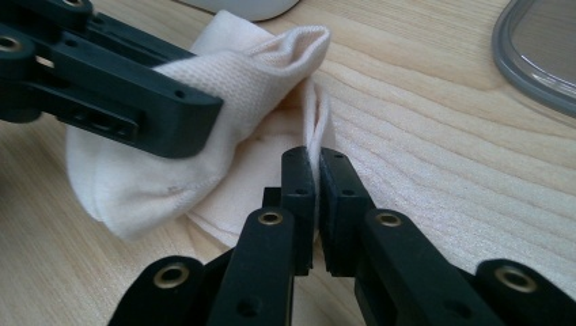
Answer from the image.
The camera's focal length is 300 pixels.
**Question:** need distance the small cream knitted sock near (228, 102) to the spot at (476, 140)
1: 189mm
2: 95mm
**Answer:** 2

**Question:** I want to know how far the small cream knitted sock near (228, 102) is from the camera.
1: 136mm
2: 86mm
**Answer:** 2

**Question:** Which is farther out, the spot at (492, 38) or the spot at (262, 103)?
1: the spot at (262, 103)
2: the spot at (492, 38)
**Answer:** 2

